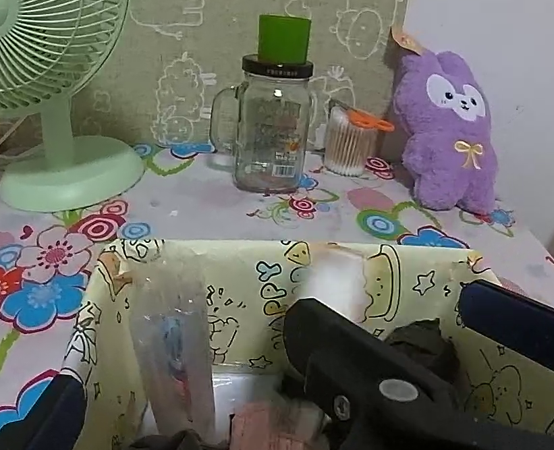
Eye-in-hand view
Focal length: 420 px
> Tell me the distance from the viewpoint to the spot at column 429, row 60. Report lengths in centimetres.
~48.8 cm
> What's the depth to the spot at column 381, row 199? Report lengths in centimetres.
~46.9 cm
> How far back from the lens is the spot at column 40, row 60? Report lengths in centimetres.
~27.5 cm
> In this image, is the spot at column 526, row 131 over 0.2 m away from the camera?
yep
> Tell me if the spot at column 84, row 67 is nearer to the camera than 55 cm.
yep
